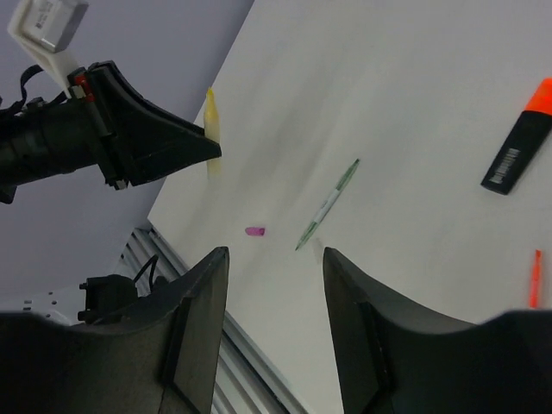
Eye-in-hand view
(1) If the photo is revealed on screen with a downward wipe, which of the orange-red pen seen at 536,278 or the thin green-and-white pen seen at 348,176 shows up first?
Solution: The thin green-and-white pen
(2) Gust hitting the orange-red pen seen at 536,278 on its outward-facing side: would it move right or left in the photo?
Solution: Left
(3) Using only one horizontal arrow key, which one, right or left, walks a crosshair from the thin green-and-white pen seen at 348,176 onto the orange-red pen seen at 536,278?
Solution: Right
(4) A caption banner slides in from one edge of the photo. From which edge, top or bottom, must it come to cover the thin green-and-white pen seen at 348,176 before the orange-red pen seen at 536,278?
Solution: Top
